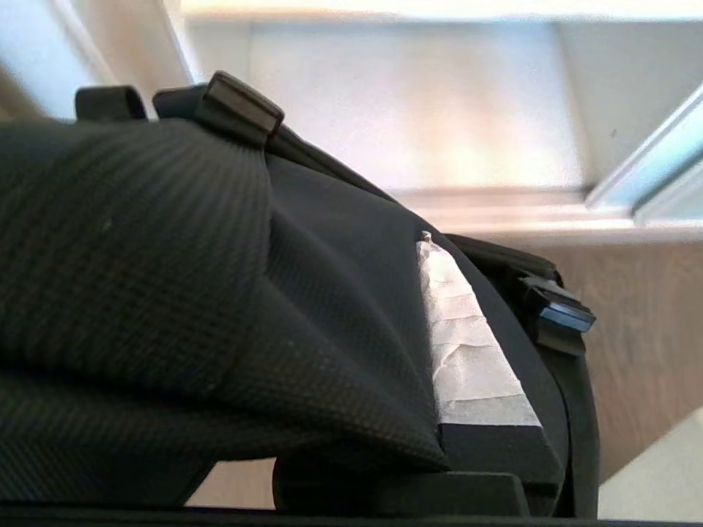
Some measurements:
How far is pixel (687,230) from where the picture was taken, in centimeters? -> Maybe 104 cm.
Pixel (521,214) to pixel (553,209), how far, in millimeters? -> Straight line: 72 mm.
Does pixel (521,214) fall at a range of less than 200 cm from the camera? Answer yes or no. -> Yes.
